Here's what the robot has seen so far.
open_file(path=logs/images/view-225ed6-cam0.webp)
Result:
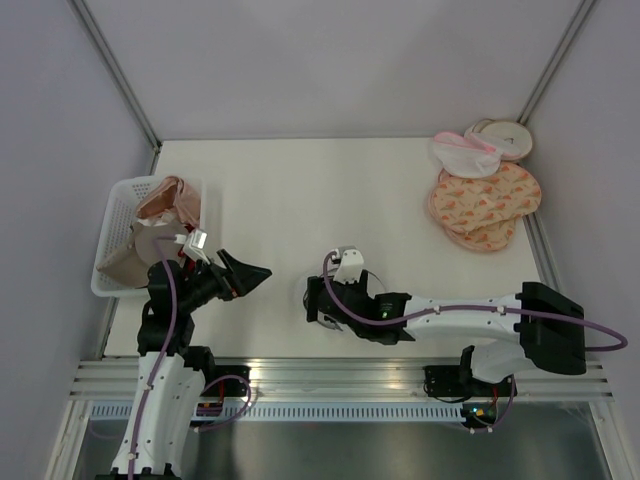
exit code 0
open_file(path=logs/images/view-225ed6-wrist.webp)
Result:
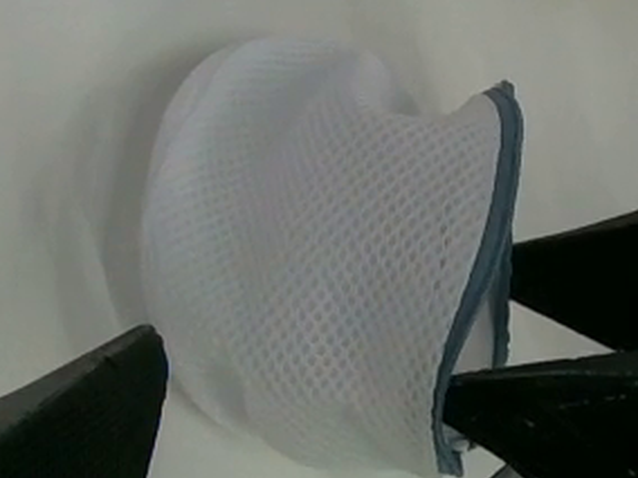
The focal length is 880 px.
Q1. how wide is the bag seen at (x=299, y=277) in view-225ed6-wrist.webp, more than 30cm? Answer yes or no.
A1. no

